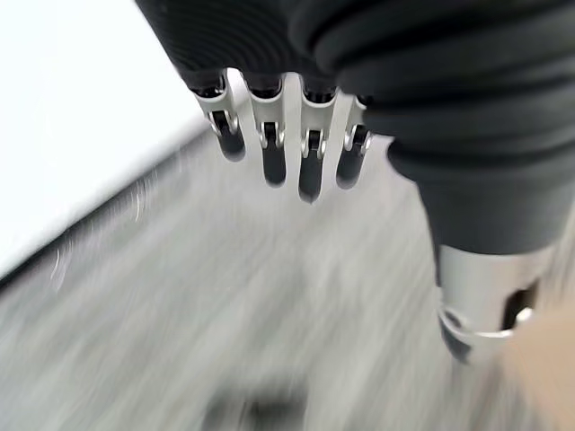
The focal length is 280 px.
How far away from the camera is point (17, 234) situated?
0.524 m

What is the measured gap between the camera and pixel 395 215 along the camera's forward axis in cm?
77.0

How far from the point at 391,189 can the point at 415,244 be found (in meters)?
0.174

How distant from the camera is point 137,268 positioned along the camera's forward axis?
615 mm

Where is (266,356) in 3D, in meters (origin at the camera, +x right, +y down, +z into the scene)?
(-0.056, 0.254, 0.572)

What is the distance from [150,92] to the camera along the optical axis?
1.873ft

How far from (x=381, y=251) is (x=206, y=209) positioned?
17.89 inches

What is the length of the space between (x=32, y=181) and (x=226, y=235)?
14.23 inches

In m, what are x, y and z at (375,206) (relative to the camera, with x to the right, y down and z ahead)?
(0.227, -0.068, 0.775)

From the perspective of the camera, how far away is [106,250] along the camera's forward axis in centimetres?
62.2

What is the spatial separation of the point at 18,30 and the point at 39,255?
1.393 ft

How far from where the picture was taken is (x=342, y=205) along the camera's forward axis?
763 millimetres

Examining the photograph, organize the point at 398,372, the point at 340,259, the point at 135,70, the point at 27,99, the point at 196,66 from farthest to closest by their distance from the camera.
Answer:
the point at 340,259, the point at 398,372, the point at 135,70, the point at 27,99, the point at 196,66

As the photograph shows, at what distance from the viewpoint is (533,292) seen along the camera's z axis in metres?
0.065

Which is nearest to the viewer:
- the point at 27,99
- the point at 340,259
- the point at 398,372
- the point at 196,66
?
the point at 196,66

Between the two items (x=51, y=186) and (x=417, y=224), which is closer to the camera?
(x=51, y=186)

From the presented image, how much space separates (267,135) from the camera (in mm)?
165

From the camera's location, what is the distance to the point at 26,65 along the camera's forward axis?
1.250 ft

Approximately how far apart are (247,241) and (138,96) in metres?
0.369

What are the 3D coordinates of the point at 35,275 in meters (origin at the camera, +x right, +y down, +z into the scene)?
(-0.532, 0.090, 0.579)

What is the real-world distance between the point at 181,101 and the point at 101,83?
187 millimetres

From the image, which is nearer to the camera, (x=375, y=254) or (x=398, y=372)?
(x=398, y=372)

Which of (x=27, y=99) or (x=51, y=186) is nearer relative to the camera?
(x=27, y=99)
